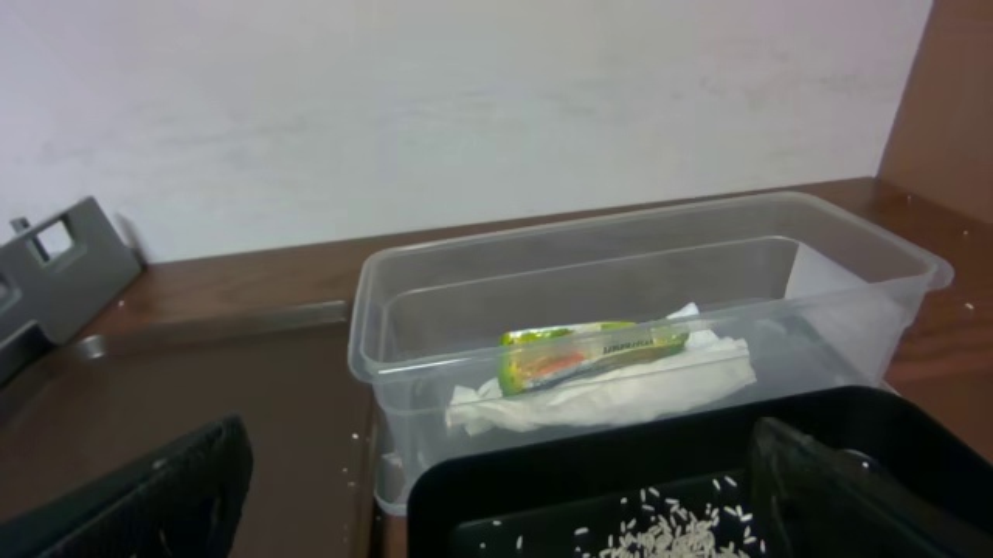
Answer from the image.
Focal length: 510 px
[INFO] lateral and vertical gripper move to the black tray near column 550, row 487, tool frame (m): right by 0.030, down by 0.144
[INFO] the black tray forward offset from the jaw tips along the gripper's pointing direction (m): 0.127
